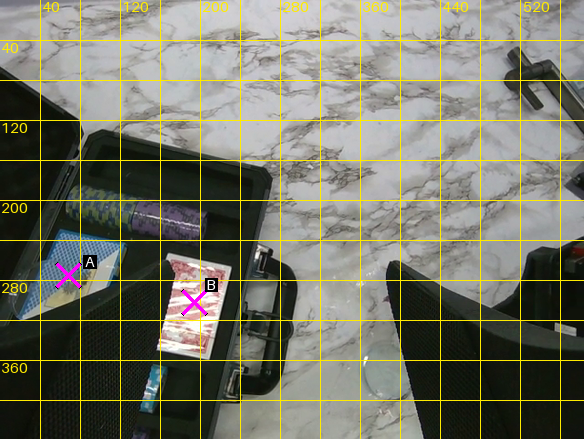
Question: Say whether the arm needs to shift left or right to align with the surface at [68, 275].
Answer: left

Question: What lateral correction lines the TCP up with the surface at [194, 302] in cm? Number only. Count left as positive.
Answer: +9.1

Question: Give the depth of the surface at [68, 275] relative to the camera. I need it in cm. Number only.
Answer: 32.9

